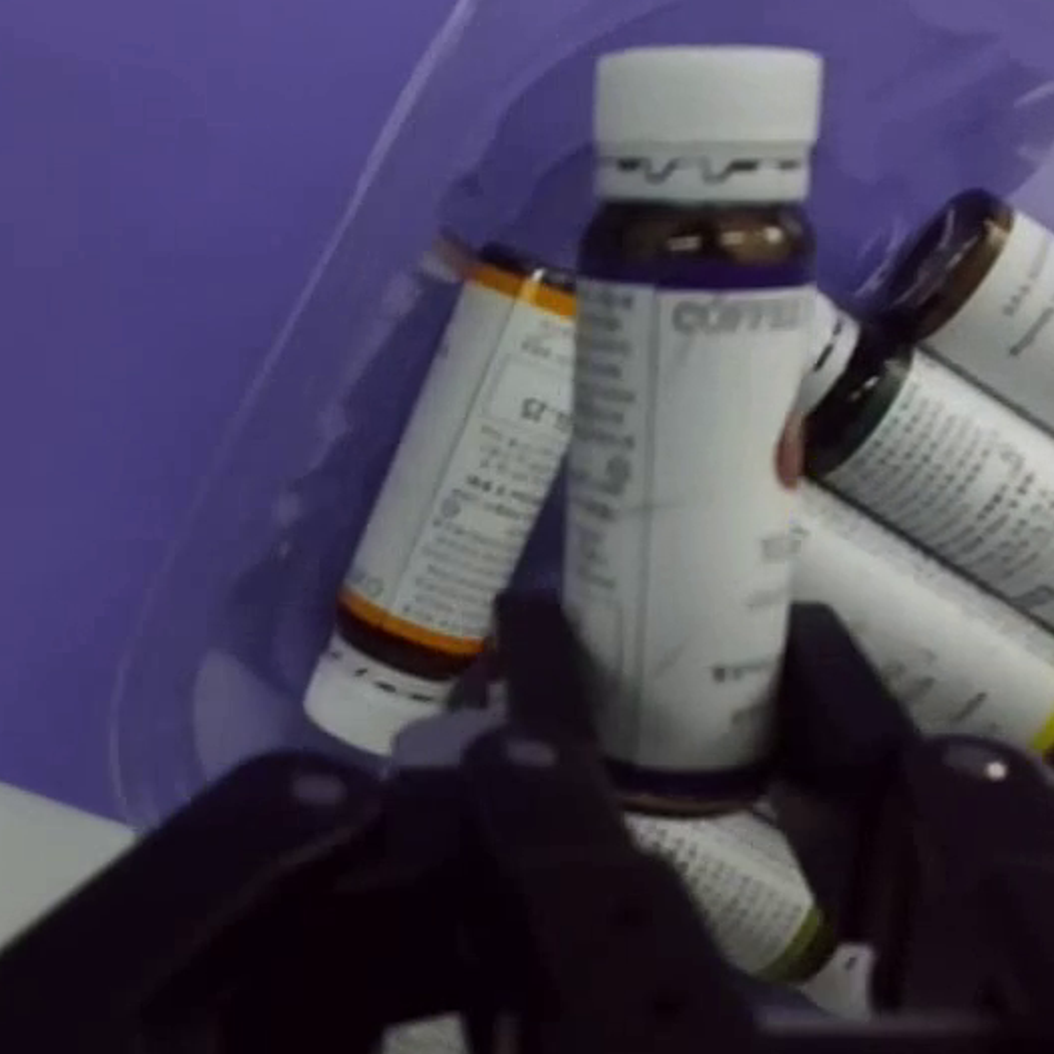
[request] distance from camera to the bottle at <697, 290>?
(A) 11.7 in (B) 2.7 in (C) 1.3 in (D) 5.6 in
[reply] (D) 5.6 in
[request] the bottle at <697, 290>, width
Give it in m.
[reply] 0.021 m
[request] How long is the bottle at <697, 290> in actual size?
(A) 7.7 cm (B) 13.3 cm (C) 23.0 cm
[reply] (A) 7.7 cm
